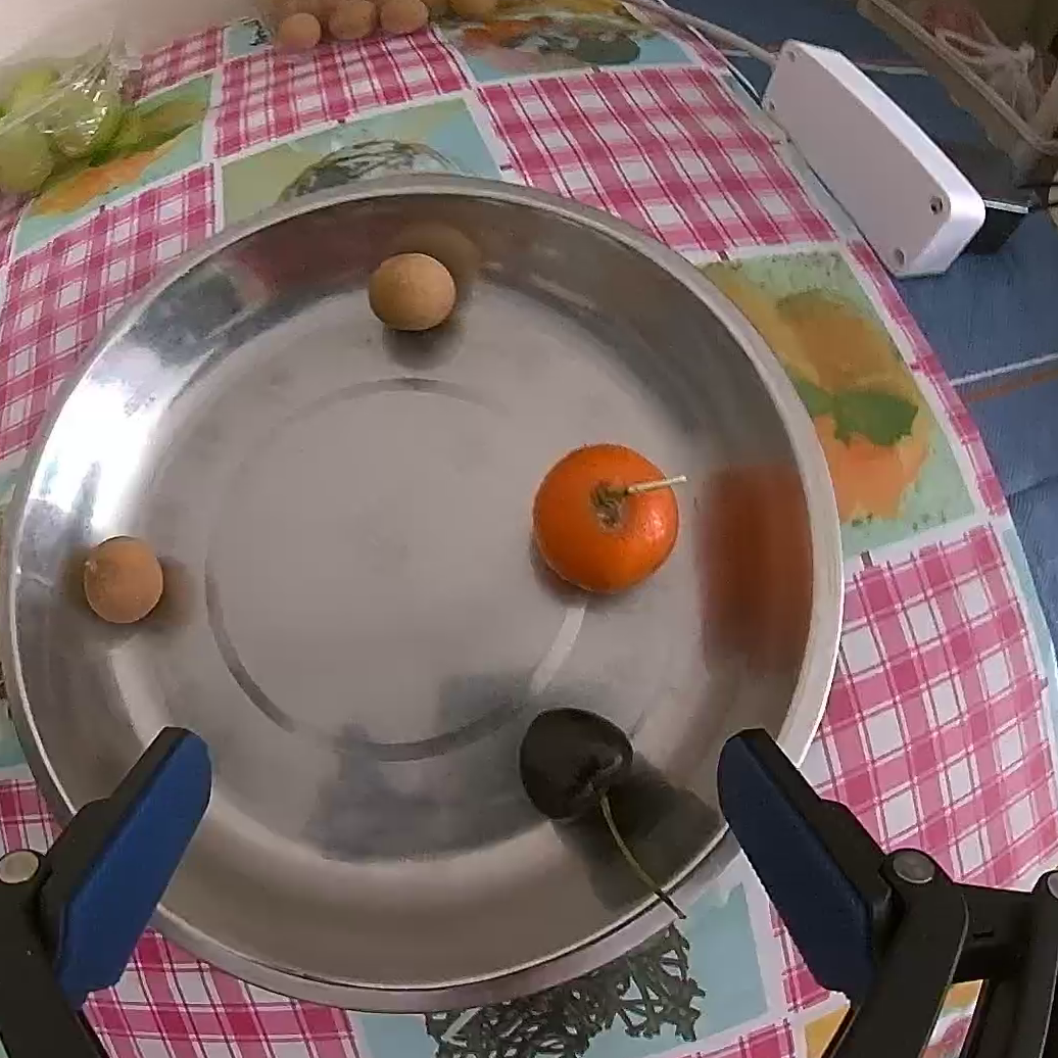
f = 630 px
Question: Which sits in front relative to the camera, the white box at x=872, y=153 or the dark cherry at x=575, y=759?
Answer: The dark cherry is nearer.

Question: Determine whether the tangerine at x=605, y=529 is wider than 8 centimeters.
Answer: nope

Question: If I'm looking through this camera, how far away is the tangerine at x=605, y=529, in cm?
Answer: Maybe 14.4 centimeters.

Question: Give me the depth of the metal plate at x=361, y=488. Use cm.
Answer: The camera is 18.6 centimeters from the metal plate at x=361, y=488.

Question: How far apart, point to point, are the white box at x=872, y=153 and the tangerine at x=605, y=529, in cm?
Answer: approx 20.6 centimeters

